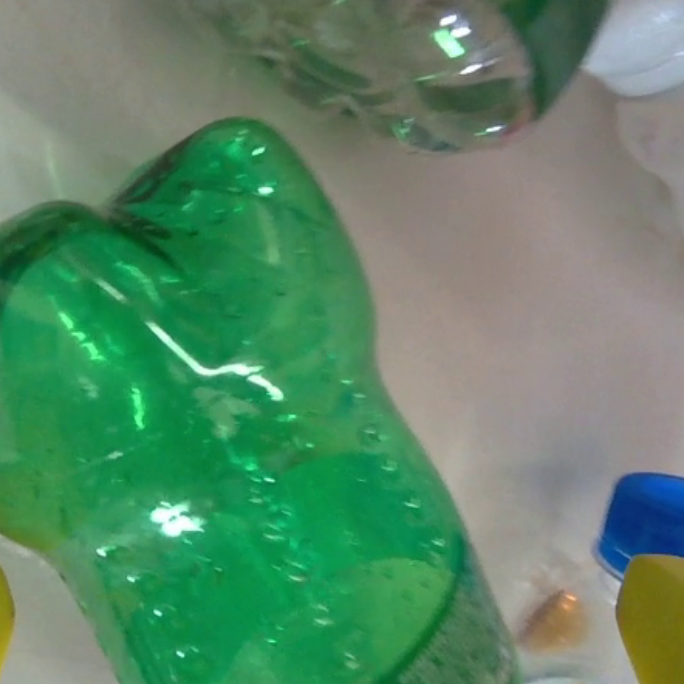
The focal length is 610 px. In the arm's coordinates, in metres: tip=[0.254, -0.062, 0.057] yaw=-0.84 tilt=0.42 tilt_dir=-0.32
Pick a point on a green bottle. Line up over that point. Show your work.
Green bottle: pixel (138, 379)
Where the gripper would land: (313, 589)
Offset right in the picture ≈ -0.023 m
Offset up in the picture ≈ 0.040 m
Picture right, in the arm's axes = (cos(yaw), sin(yaw)) = (cos(-0.84), sin(-0.84)) = (0.667, -0.745)
Picture up, in the arm's axes = (-sin(yaw), cos(yaw)) = (0.745, 0.667)
Move = offset right × picture right + offset up × picture up = -0.023 × (0.667, -0.745) + 0.040 × (0.745, 0.667) = (0.014, 0.044) m
Goal = tip + move = (0.254, -0.062) + (0.014, 0.044) = (0.268, -0.018) m
Distance to move = √(0.014² + 0.044²) = 0.046 m
Lined up before the move (within 0.02 m)? 0.046 ≥ 0.02, so no
